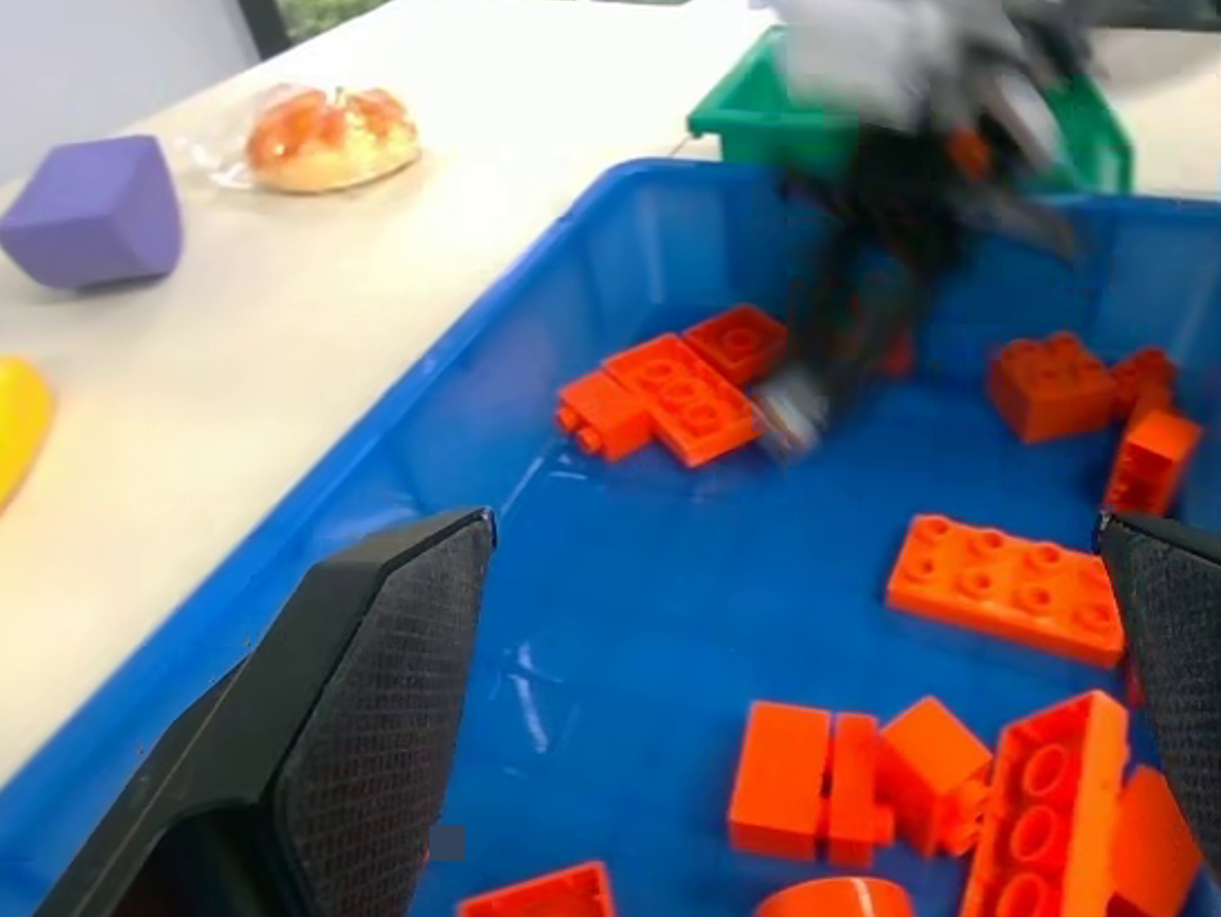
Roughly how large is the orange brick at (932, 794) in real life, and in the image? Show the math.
Real size ≈ 3.2 cm
Endpoints: (928, 855), (940, 704)
Size in pixels = √((940 − 928)² + (855 − 704)²) = 151 px
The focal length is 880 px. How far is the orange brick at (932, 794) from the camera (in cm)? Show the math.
Depth = focal length × real size / size in pixels = 880 × 3.2 / 151 = 18.6 cm
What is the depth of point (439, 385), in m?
0.24
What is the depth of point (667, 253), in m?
0.35
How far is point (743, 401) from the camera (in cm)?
28.9
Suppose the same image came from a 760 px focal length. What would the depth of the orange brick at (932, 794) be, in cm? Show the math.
Depth = focal length × real size / size in pixels = 760 × 3.2 / 151 = 16.1 cm
